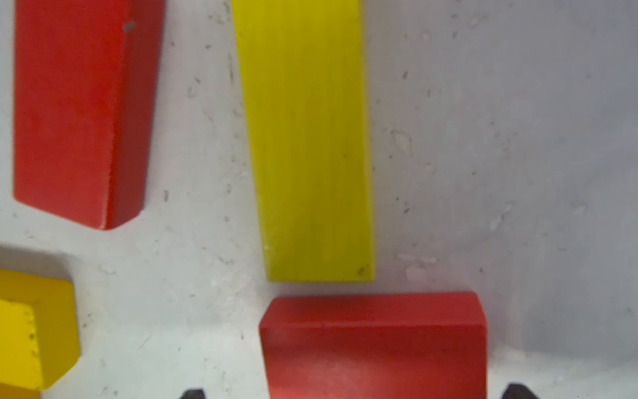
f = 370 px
depth of point (524, 124)
Answer: The z-distance from the camera to point (524, 124) is 9.1cm.
Which is at a greater distance from the camera, point (120, 318) or point (532, 313)?
Answer: When point (120, 318) and point (532, 313) are compared by camera distance, the farther is point (120, 318).
Give me the depth of point (364, 233).
Answer: From the lens, point (364, 233) is about 9.2cm away.
Point (314, 234) — depth?
Answer: From the lens, point (314, 234) is about 9.5cm away.
Under 4cm from the camera, point (264, 166)? Reply YES or NO.
Answer: NO
